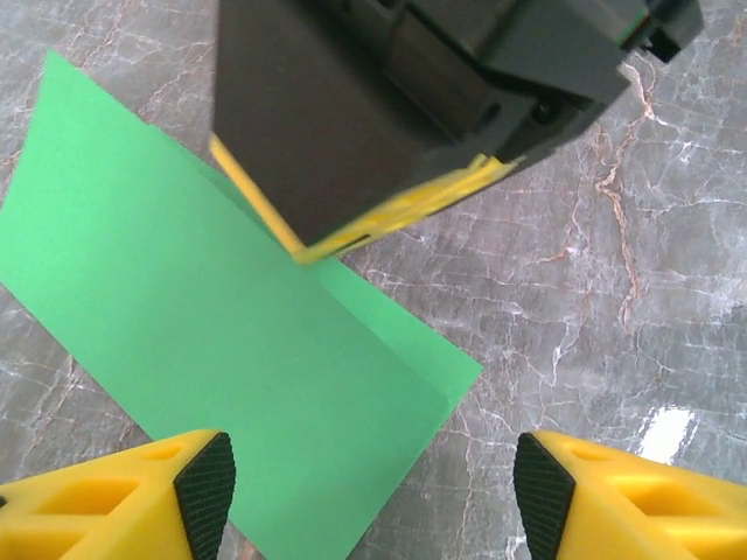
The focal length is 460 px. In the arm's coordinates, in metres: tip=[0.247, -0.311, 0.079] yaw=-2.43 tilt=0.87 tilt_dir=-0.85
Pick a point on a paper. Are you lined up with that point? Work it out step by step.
Paper: pixel (211, 314)
Going straight down, the gripper lands at: (380, 465)
Error right in the picture ≈ -0.064 m
Error up in the picture ≈ 0.054 m
Picture right, in the arm's axes = (cos(yaw), sin(yaw)) = (cos(-2.43), sin(-2.43)) = (-0.757, -0.653)
Picture up, in the arm's axes = (-sin(yaw), cos(yaw)) = (0.653, -0.757)
Move = error right × picture right + error up × picture up = -0.064 × (-0.757, -0.653) + 0.054 × (0.653, -0.757) = (0.084, 0.001) m
New position = tip + move = (0.247, -0.311) + (0.084, 0.001) = (0.331, -0.310) m
Distance to move = √(0.084² + 0.001²) = 0.084 m
Lined up (within 0.02 m)? 0.084 ≥ 0.02, so no
